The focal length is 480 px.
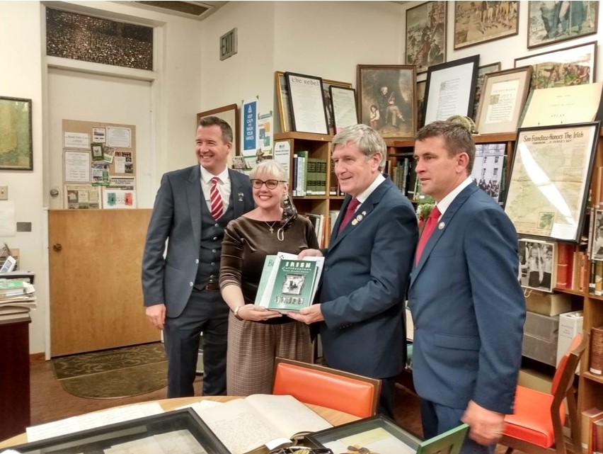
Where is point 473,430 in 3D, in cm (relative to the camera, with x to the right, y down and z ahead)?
(46, 54, 128)

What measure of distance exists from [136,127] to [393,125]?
87.4 inches

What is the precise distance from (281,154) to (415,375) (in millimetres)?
2225

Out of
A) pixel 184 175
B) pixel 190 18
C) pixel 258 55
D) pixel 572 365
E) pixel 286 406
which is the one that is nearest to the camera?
pixel 286 406

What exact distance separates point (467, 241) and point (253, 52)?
2.80 metres

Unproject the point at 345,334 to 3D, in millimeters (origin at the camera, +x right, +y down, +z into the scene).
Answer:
(152, 376, 1685)

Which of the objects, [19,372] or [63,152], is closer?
[19,372]

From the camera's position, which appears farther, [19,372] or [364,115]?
[364,115]

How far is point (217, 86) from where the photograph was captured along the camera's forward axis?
4.12 metres

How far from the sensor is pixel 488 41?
10.9ft

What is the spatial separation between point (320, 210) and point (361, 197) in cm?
190

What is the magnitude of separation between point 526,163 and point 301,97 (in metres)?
1.58

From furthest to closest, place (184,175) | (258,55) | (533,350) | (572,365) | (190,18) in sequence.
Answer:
(190,18), (258,55), (533,350), (184,175), (572,365)

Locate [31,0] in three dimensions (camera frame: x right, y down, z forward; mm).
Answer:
(-1964, -1647, 3506)

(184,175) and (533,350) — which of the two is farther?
(533,350)

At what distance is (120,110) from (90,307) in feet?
5.54

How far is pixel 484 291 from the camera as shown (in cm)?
127

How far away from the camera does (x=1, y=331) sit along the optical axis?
228 centimetres

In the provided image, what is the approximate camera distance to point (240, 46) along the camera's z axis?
3.76 metres

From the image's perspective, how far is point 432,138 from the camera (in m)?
1.41

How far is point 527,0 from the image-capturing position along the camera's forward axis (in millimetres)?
3086

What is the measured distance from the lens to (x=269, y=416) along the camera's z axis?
1266 millimetres

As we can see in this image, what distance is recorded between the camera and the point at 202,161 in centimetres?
227
